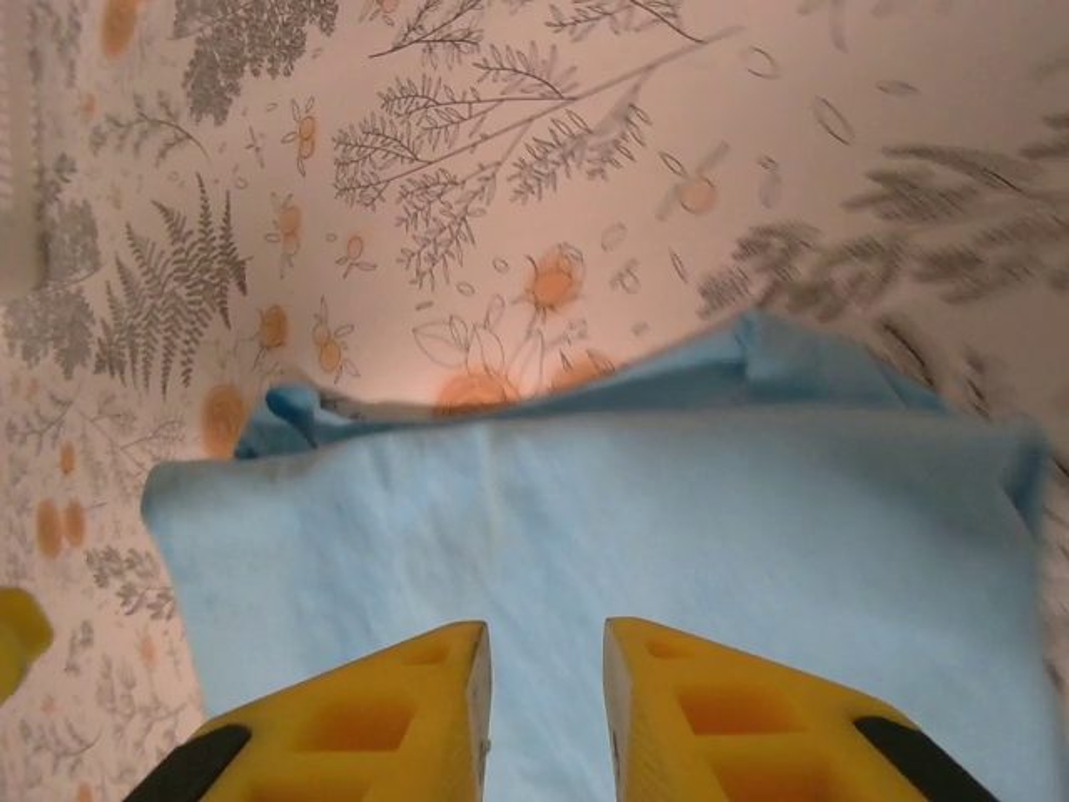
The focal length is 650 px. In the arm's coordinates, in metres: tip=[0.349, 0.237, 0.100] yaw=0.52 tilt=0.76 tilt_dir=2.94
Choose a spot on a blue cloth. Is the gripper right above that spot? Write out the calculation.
Blue cloth: pixel (759, 493)
Where the gripper would land: (719, 561)
Gap right in the image: about 0.010 m
Gap up in the image: about 0.016 m
Image right, in the arm's axes = (cos(yaw), sin(yaw)) = (cos(0.52), sin(0.52)) = (0.868, 0.497)
Image up, in the arm's axes = (-sin(yaw), cos(yaw)) = (-0.497, 0.868)
Move = gap right * image right + gap up * image up = 0.010 * (0.868, 0.497) + 0.016 * (-0.497, 0.868) = (0.001, 0.019) m
New position = tip + move = (0.349, 0.237) + (0.001, 0.019) = (0.350, 0.256) m
Length of the move = sqrt(0.001^2 + 0.019^2) = 0.019 m
Lined up (within 0.02 m)? 0.019 < 0.02, so yes
